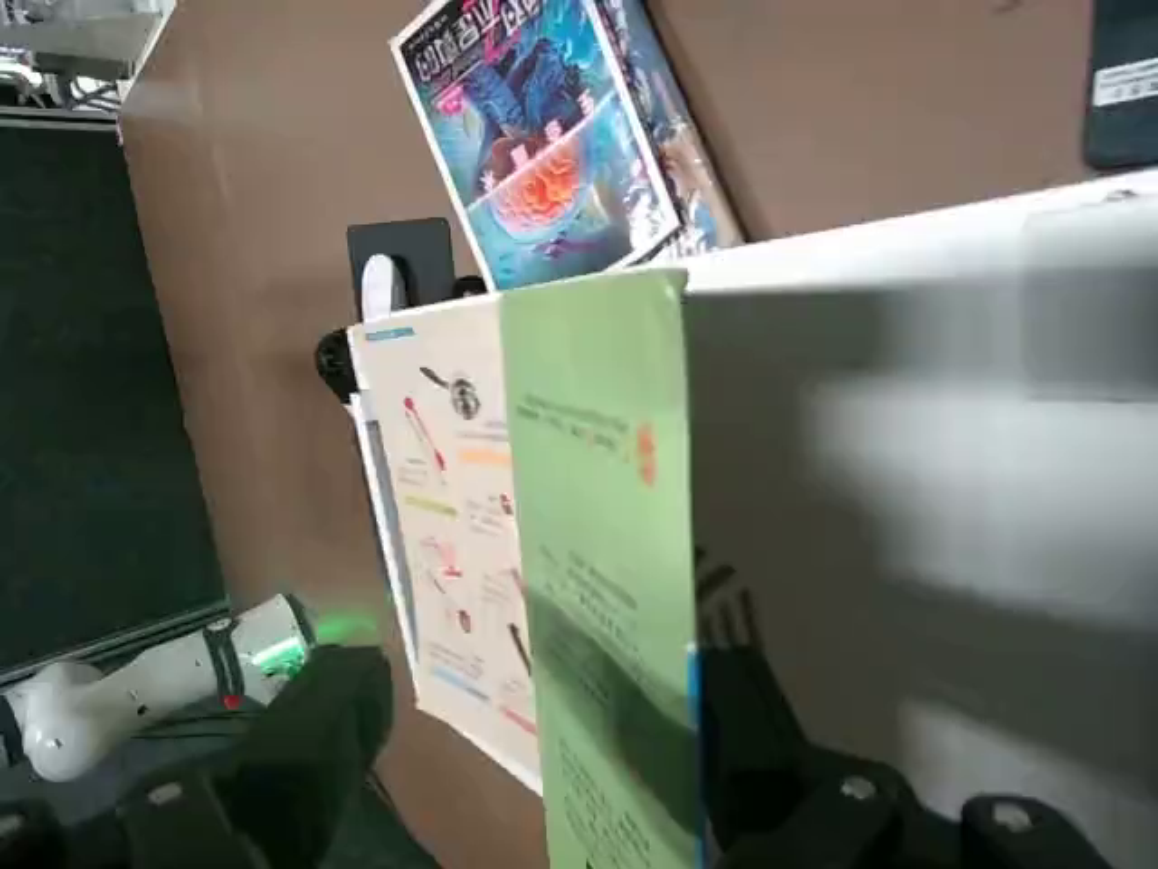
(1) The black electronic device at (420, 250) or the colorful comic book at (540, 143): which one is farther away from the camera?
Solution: The black electronic device
